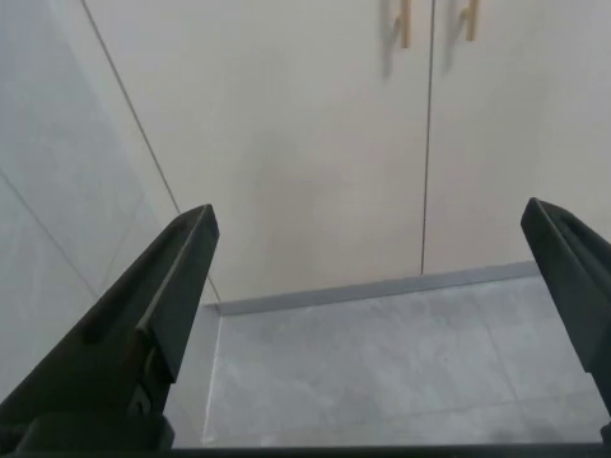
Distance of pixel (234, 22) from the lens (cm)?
I'd estimate 49.3 cm.
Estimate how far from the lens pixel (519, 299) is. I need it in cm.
The camera is 82.5 cm from pixel (519, 299).
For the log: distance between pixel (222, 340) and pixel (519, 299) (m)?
Just about 0.639 m.
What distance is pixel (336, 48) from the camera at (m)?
0.514 m from the camera.
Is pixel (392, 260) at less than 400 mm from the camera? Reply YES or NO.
NO
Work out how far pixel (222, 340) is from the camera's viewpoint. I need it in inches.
I'd say 34.0 in.
